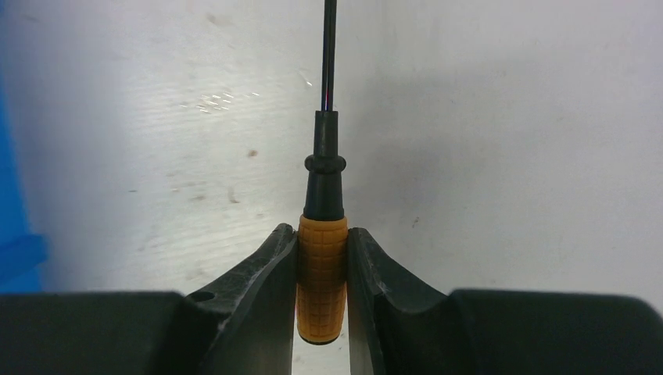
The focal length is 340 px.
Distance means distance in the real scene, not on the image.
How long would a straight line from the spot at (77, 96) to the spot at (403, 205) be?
roughly 19.3 cm
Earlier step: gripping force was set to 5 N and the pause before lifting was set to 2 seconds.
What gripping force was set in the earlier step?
The gripping force was set to 5 N.
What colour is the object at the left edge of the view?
Bright blue
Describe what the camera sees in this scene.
Two black gripper fingers hold an orange, textured handle with a black collar and a thin dark shaft or cable extending from it toward the top of the view. Behind it is a pale grey surface with some small brownish marks and blurry light reflections. Part of a bright blue object shows along the left edge.
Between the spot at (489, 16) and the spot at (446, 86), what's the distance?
roughly 4.2 cm
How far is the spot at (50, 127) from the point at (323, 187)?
roughly 16.9 cm
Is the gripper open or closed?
Closed on the orange handle
